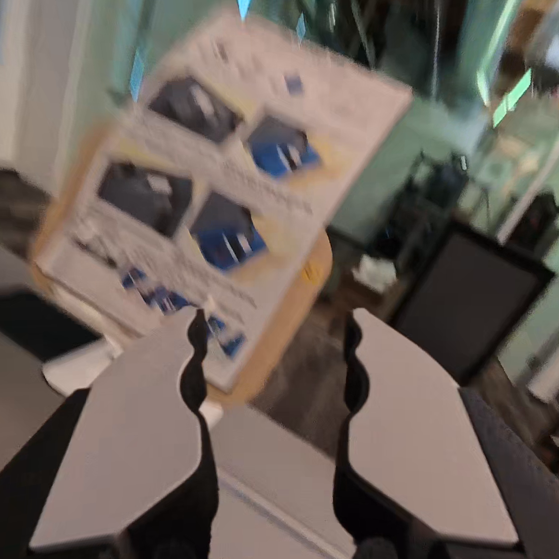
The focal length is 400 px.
depth at the surface at (50, 22) - 3.0 metres
est. distance the surface at (432, 264) to the surface at (338, 383) - 1.6 metres
measured depth of the surface at (58, 89) - 3.1 metres
the surface at (119, 256) depth (from camera) - 0.5 metres
distance camera to the surface at (140, 49) - 4.2 metres
distance camera to the surface at (432, 264) - 0.9 metres
depth of the surface at (280, 434) - 0.6 metres
3D dist the surface at (50, 22) to the surface at (119, 256) - 3.4 metres
